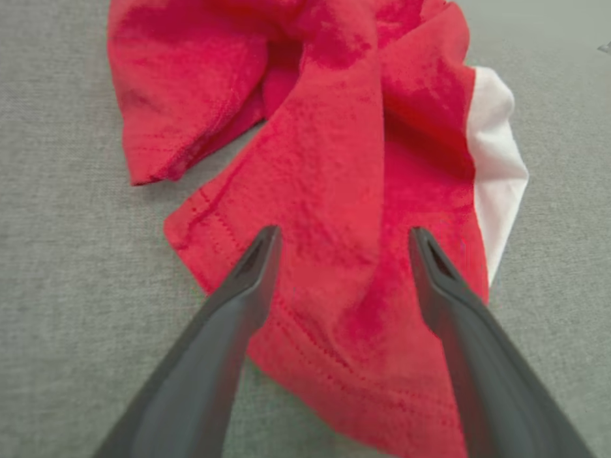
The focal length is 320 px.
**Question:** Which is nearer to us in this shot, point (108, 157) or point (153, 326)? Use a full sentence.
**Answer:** Of point (108, 157) and point (153, 326), the shallower in depth is point (153, 326).

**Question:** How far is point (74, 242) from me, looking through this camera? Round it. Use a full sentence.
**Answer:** The estimated depth of point (74, 242) from the camera is 0.12 meters.

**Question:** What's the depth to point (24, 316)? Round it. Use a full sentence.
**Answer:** The distance between the lens and point (24, 316) is 0.11 meters.

